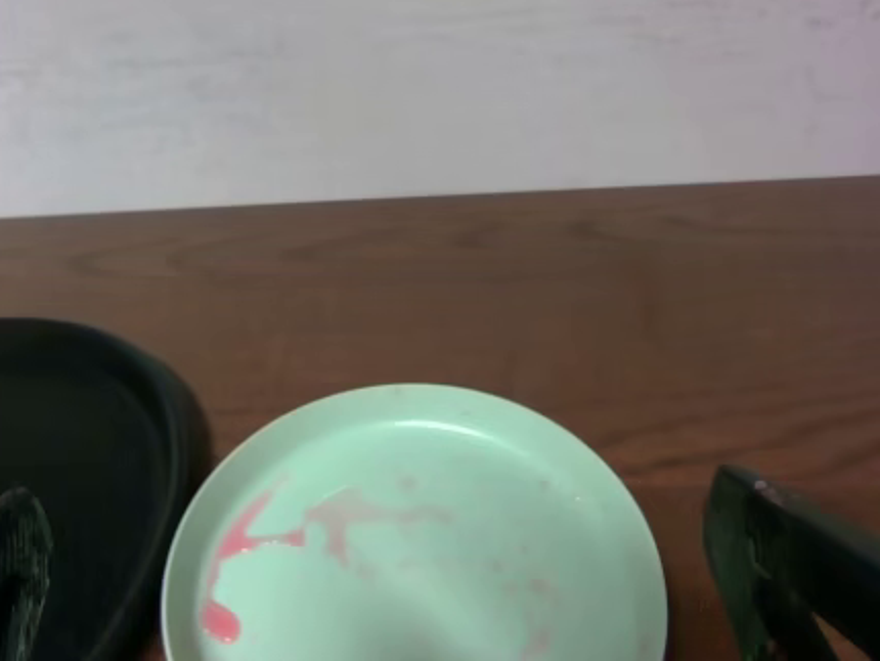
Measured only along the gripper's pointing direction, how far away from the fingertips is the plate at column 393, row 623, in cm? A rough figure will do. Leave out the unit.
11
In the wrist-mounted camera's picture, how far above or below the tool's aim does the plate at column 393, row 623 appear, in cm? A rough figure will do. Leave out the unit. Use signs: + is up.
-15
